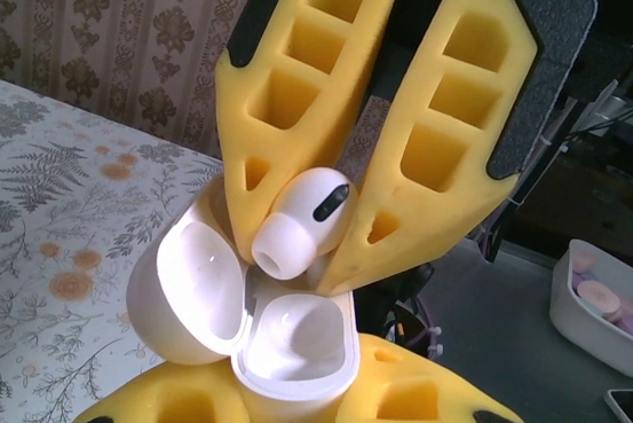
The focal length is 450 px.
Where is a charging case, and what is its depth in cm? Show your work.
Position in the image: (202, 307)
Opposite edges: (157, 238), (333, 396)
Apparent span = sqrt((333 - 157)^2 + (396 - 238)^2) = 237 px
Real span: about 3.6 cm
Distance from the camera = focal length * real span / apparent span = 450 * 3.6 / 237 = 6.8 cm
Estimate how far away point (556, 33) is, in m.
0.079
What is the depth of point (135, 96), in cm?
77.2
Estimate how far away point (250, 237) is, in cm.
8.4
